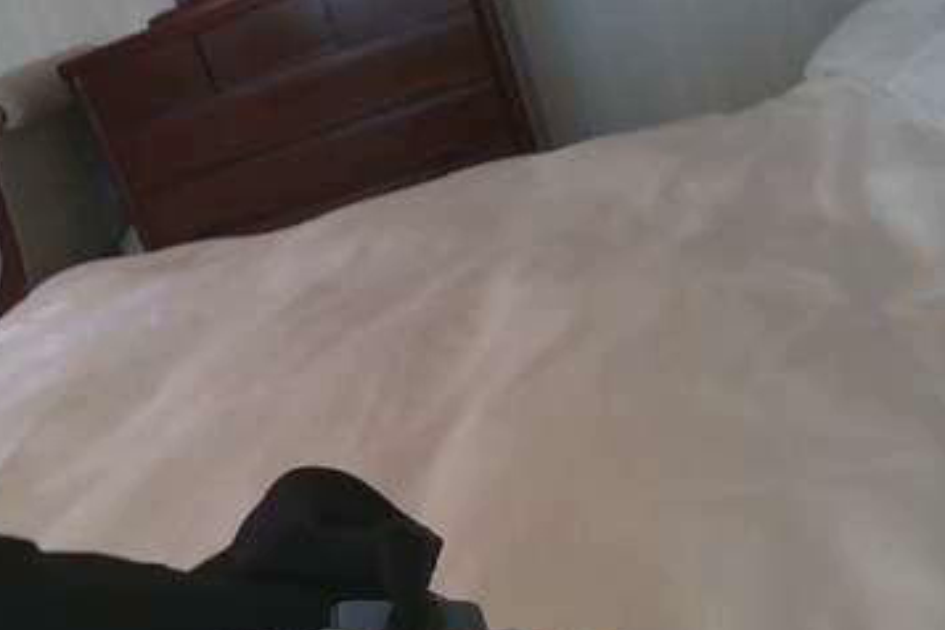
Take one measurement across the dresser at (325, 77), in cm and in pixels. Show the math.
Actual size: about 112.8 cm
Endpoints: (101, 146), (501, 24)
Size in the image = sqrt((501 - 101)^2 + (146 - 24)^2) = 418 px
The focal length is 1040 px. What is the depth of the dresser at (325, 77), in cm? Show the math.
Depth = focal length * actual size / size in the image = 1040 * 112.8 / 418 = 280.7 cm
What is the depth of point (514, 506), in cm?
51.6
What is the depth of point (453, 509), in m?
0.537
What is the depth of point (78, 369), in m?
0.978
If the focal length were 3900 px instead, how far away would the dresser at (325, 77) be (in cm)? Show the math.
Depth = focal length * actual size / size in the image = 3900 * 112.8 / 418 = 1052.4 cm
